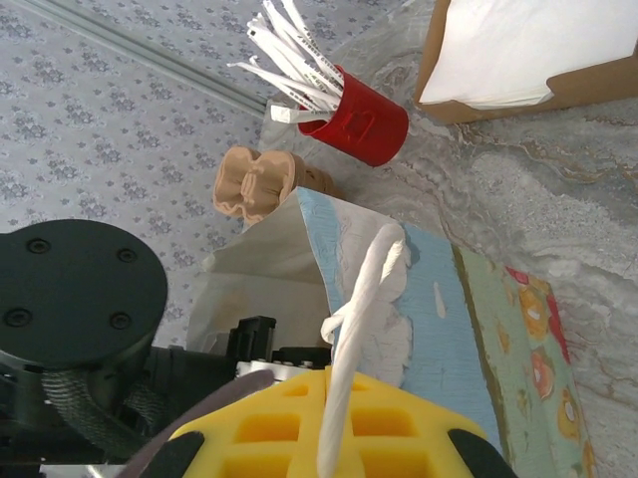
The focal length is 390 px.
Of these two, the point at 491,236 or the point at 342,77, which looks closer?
the point at 491,236

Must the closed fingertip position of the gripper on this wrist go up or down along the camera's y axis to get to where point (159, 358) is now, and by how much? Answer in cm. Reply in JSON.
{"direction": "down", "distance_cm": 2.5}

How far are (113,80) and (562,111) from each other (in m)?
0.811

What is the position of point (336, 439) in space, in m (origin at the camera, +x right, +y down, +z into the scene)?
(0.002, 0.031, 0.060)

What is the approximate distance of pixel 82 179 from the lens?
2.456ft

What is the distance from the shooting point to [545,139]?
0.364m

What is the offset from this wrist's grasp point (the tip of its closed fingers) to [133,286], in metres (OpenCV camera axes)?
(-0.068, -0.019, 0.045)

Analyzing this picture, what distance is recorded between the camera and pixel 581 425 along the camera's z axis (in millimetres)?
277

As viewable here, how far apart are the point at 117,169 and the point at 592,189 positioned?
0.798m

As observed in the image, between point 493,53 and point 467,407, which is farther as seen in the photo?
point 493,53

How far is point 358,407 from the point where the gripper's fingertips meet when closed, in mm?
23

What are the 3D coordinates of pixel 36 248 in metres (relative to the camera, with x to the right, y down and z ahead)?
(-0.096, 0.003, 0.130)

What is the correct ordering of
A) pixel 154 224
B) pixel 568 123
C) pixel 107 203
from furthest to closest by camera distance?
pixel 154 224 > pixel 107 203 > pixel 568 123

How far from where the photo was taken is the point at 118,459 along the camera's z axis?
0.171 metres

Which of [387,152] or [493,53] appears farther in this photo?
[387,152]

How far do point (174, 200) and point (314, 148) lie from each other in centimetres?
35.2

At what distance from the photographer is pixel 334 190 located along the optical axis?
571 millimetres

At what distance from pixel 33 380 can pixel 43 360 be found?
0.014 meters

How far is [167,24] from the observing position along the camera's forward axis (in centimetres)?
75.3

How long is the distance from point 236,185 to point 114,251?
19.83 inches

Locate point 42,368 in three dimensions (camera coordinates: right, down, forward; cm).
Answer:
(-8.2, 3.8, 11.3)

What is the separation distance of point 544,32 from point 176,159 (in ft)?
2.409

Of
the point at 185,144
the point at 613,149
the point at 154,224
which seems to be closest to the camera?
the point at 613,149

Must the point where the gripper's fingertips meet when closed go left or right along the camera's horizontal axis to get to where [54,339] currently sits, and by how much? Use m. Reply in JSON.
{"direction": "left", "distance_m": 0.081}

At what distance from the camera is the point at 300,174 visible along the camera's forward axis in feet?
1.589

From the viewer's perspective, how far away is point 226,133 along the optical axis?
938 mm

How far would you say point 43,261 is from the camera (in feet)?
0.420
